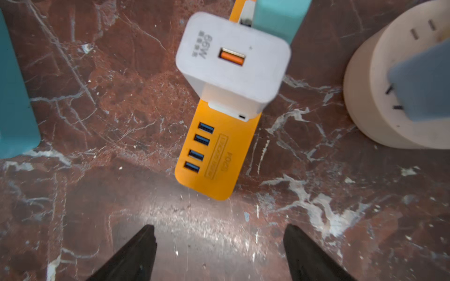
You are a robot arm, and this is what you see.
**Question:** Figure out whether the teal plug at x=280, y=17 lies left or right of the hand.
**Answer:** right

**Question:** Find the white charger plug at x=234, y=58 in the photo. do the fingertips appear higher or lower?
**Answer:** lower

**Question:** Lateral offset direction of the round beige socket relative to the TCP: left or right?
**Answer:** right

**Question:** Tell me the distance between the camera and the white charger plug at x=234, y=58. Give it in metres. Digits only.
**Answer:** 0.074

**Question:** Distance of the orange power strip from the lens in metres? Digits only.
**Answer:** 0.125

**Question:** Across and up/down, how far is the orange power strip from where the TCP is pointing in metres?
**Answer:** 0.006 to the left, 0.023 up

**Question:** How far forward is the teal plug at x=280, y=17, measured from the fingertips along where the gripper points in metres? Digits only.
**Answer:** 0.035

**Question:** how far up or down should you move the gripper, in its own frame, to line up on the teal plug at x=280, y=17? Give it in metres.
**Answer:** 0.105 up

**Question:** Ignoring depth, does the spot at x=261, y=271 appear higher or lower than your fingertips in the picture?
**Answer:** lower

